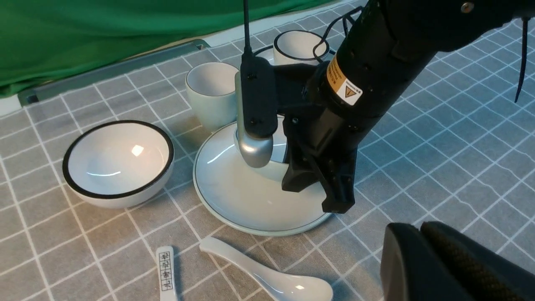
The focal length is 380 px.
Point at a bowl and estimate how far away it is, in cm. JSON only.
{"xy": [118, 159], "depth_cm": 43.9}
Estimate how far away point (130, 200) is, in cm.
38.2
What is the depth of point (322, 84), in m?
0.273
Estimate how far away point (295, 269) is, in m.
0.394
